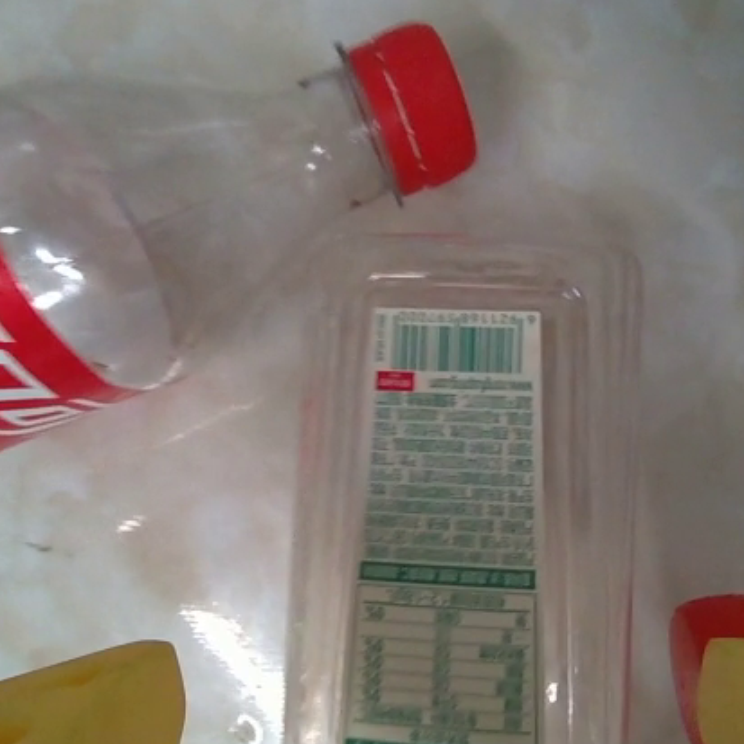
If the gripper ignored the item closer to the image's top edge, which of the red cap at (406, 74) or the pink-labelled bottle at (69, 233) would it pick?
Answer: The pink-labelled bottle
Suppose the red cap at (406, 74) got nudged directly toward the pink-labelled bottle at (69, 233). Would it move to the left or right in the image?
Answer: Left
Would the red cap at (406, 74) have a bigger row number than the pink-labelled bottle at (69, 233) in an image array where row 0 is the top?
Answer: No
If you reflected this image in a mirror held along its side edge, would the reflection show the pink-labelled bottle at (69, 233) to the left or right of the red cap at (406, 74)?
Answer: Right
